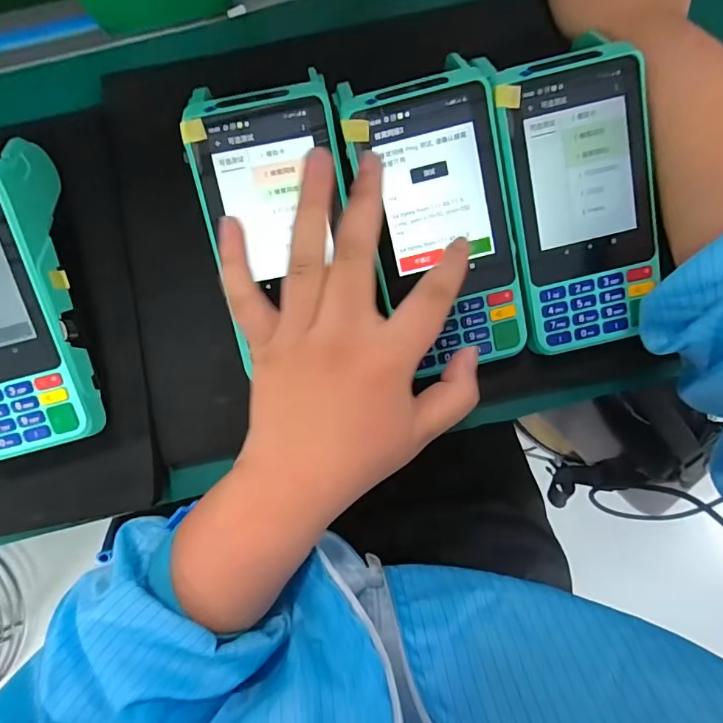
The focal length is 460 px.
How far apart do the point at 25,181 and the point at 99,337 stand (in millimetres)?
91

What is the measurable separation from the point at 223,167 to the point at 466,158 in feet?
0.40

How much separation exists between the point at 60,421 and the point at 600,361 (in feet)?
1.02

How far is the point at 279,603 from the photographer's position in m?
0.25

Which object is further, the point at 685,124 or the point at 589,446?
the point at 589,446

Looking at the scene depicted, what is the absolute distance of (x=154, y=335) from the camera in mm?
288

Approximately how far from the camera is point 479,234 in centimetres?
24.3

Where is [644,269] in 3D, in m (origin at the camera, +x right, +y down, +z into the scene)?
(0.154, -0.050, 0.252)

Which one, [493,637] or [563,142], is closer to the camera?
[493,637]

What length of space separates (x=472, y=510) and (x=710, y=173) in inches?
12.24

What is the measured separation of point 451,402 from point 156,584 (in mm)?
170

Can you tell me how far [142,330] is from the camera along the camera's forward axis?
11.14 inches

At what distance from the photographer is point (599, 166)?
238 mm

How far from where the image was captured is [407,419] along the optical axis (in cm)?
21.0

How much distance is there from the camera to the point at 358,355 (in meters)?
0.20

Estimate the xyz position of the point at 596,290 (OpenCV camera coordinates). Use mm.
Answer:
(128, -39, 252)

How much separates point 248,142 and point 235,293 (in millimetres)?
84

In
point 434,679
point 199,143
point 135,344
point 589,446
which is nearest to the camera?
point 434,679

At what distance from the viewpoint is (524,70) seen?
0.752 ft

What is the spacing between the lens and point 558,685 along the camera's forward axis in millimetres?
184

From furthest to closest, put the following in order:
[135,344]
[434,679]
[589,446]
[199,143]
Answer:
[589,446]
[135,344]
[199,143]
[434,679]

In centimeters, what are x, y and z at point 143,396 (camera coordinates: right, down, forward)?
(-13.0, 2.1, 27.6)
